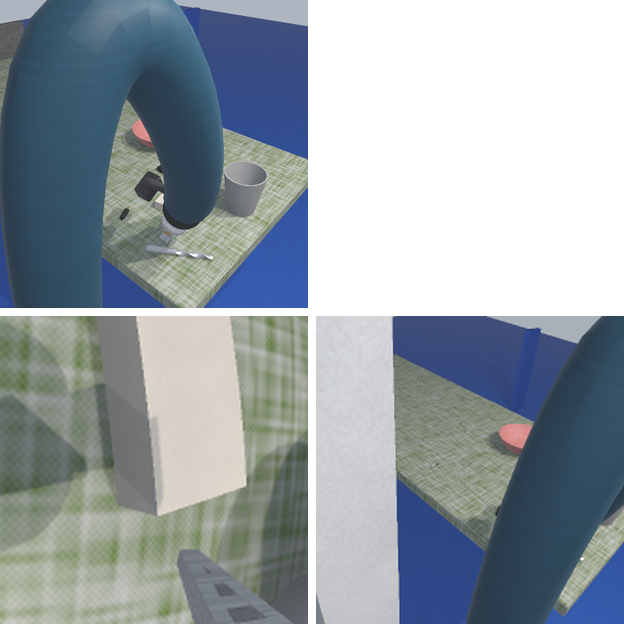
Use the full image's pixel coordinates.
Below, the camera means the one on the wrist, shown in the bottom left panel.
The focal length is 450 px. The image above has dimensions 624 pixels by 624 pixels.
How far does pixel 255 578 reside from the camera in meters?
0.17

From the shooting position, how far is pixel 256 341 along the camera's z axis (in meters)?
0.17

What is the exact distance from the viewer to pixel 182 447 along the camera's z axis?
0.389 ft

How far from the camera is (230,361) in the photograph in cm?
12.9

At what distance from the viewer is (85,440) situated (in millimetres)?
120

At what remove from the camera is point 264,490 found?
0.567ft

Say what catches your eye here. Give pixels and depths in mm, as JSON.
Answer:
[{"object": "block", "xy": [170, 385], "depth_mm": 114}]

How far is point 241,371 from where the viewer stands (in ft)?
0.52

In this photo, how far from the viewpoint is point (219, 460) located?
0.420ft
